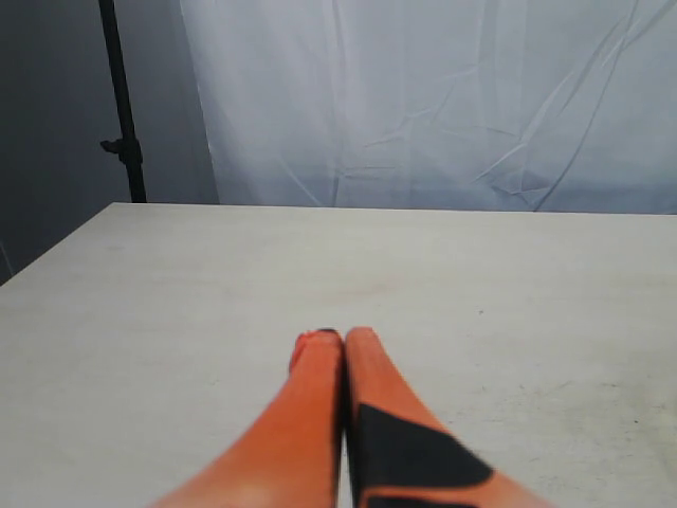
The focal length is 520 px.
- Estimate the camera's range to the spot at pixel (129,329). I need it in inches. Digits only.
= 18.3
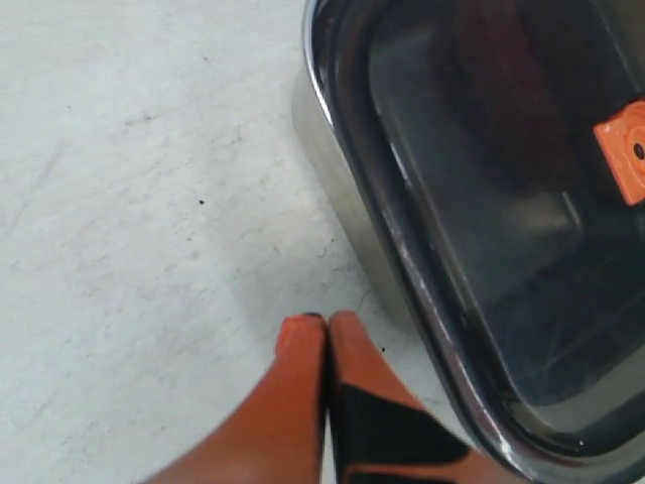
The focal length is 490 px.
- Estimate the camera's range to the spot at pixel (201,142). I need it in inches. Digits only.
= 7.2
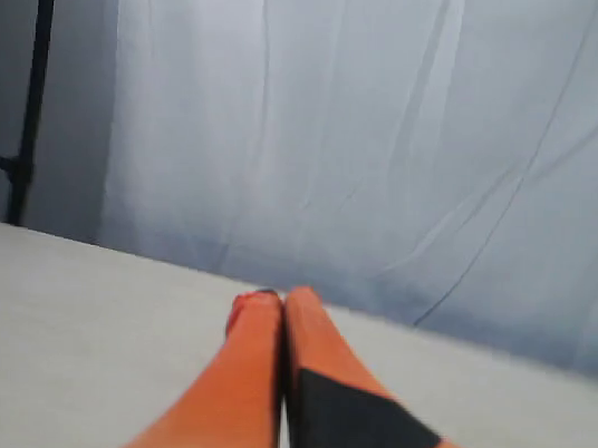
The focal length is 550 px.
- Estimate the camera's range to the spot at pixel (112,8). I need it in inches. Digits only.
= 27.3
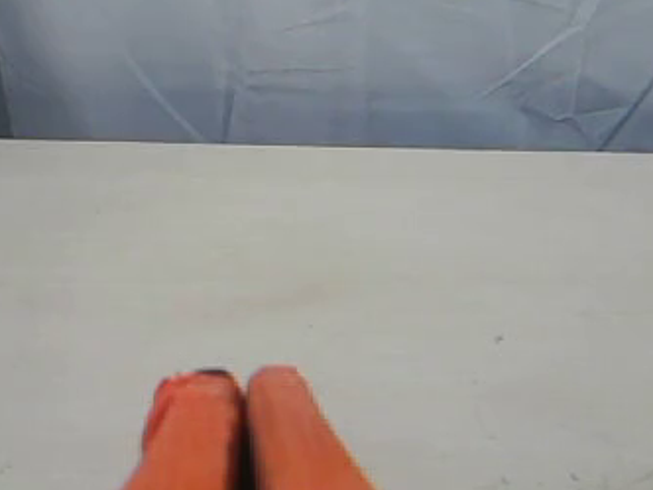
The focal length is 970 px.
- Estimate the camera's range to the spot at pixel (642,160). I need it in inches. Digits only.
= 26.9
